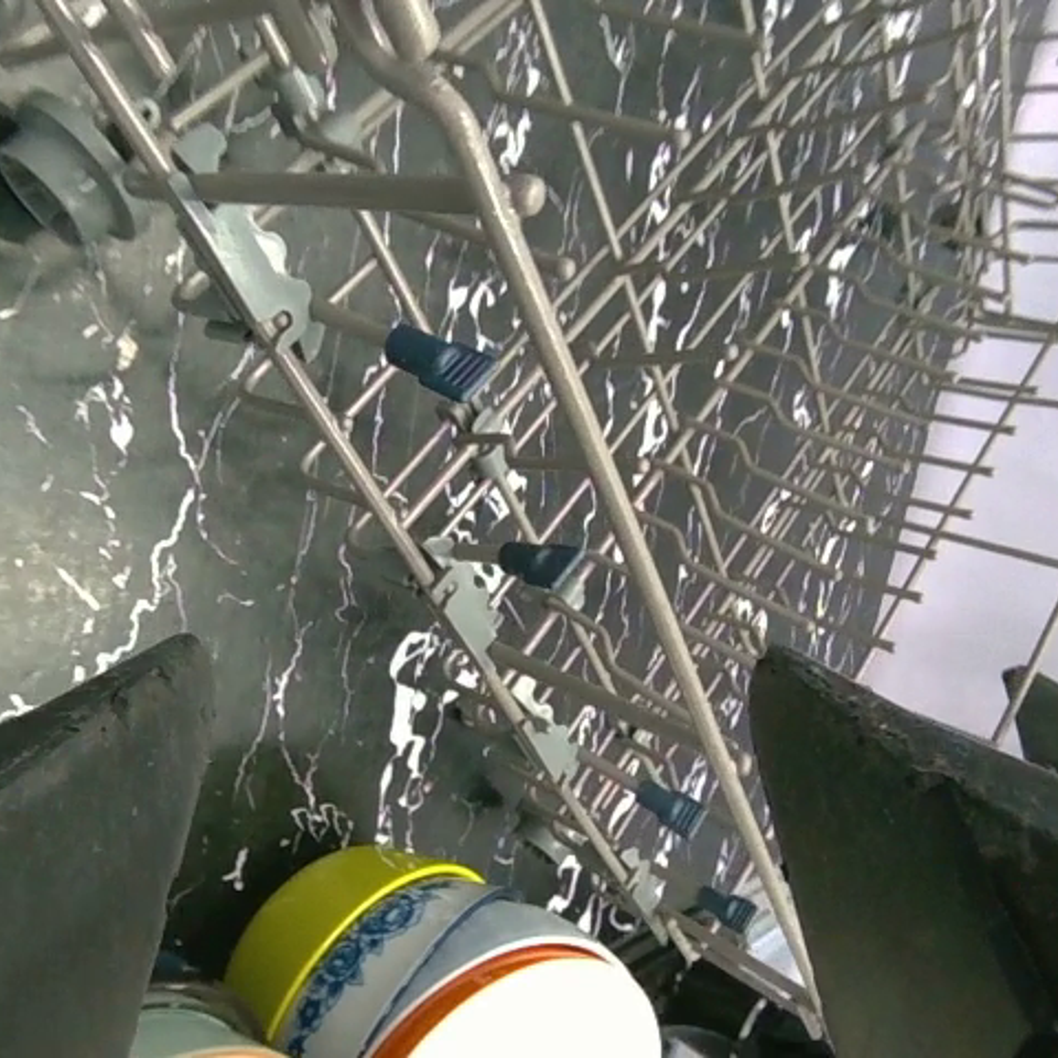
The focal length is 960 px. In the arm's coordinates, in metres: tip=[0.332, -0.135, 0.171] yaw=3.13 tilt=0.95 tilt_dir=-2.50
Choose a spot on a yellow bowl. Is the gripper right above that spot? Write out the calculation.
Yellow bowl: pixel (355, 876)
Spot straight below the gripper: (41, 466)
Gap right in the picture ~ 0.069 m
Gap up in the picture ~ -0.153 m
Picture right, in the arm's axes = (cos(yaw), sin(yaw)) = (cos(3.13), sin(3.13)) = (-1.000, 0.012)
Picture up, in the arm's axes = (-sin(yaw), cos(yaw)) = (-0.012, -1.000)
Move = gap right * picture right + gap up * picture up = 0.069 * (-1.000, 0.012) + (-0.153) * (-0.012, -1.000) = (-0.067, 0.154) m
New position = tip + move = (0.332, -0.135) + (-0.067, 0.154) = (0.265, 0.019) m
Distance to move = sqrt((-0.067)**2 + 0.154**2) = 0.168 m
Lined up (within 0.02 m)? 0.168 >= 0.02, so no
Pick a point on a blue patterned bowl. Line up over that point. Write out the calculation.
Blue patterned bowl: pixel (382, 948)
Spot straight below the gripper: (41, 466)
Gap right in the picture ~ 0.052 m
Gap up in the picture ~ -0.153 m
Picture right, in the arm's axes = (cos(yaw), sin(yaw)) = (cos(3.13), sin(3.13)) = (-1.000, 0.012)
Picture up, in the arm's axes = (-sin(yaw), cos(yaw)) = (-0.012, -1.000)
Move = gap right * picture right + gap up * picture up = 0.052 * (-1.000, 0.012) + (-0.153) * (-0.012, -1.000) = (-0.050, 0.154) m
New position = tip + move = (0.332, -0.135) + (-0.050, 0.154) = (0.282, 0.019) m
Distance to move = sqrt((-0.050)**2 + 0.154**2) = 0.162 m
Lined up before moving (within 0.02 m)? 0.162 >= 0.02, so no
